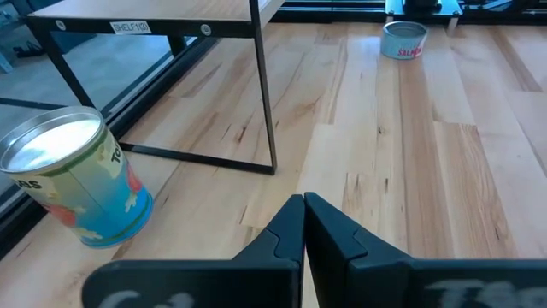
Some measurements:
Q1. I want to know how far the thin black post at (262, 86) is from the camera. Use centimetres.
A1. 20.9

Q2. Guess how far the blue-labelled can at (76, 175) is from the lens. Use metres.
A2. 0.180

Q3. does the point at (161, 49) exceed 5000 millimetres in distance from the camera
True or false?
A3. False

